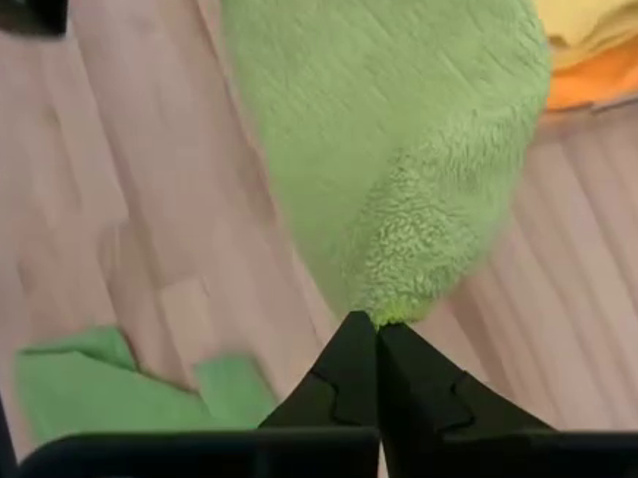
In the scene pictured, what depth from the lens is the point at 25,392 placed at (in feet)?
1.429

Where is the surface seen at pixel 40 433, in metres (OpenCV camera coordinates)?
(-0.256, 0.179, 0.434)

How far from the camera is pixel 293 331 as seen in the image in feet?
1.405

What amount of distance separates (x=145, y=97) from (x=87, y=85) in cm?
7.1

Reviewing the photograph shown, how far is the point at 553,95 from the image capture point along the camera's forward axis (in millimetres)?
374

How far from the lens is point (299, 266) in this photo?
1.422ft

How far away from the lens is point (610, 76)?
0.366m

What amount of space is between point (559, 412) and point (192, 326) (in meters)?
0.330

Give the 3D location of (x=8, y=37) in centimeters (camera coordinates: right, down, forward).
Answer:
(-34.1, -22.1, 52.9)

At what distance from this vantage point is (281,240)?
1.443 feet

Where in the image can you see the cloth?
(382, 130)

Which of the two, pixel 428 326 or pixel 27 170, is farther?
pixel 27 170

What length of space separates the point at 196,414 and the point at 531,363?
0.288 meters

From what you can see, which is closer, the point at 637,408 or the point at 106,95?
the point at 637,408

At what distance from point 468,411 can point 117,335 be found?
0.453 metres

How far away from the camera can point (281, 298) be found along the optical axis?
0.434m

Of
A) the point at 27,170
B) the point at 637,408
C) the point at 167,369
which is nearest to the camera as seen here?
the point at 637,408

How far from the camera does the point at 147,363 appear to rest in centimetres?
45.3
